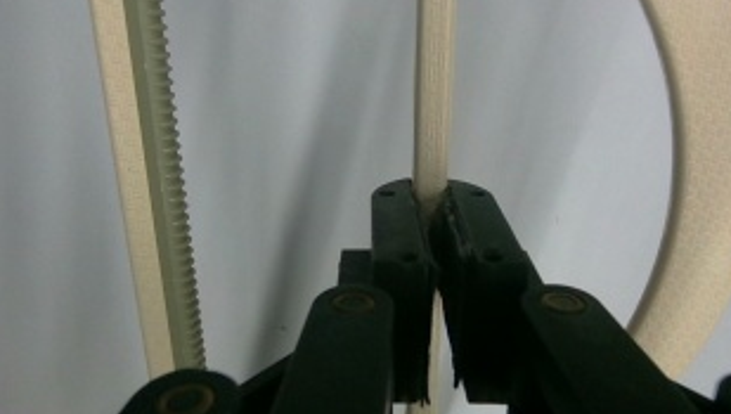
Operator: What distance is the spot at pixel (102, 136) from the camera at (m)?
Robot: 0.18 m
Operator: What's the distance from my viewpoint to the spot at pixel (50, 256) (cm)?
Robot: 18 cm
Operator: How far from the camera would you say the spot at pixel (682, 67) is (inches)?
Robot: 3 in
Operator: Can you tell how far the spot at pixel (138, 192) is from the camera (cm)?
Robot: 8 cm
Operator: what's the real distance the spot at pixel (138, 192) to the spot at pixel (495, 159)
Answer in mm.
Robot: 164 mm
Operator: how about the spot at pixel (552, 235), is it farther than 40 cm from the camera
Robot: No
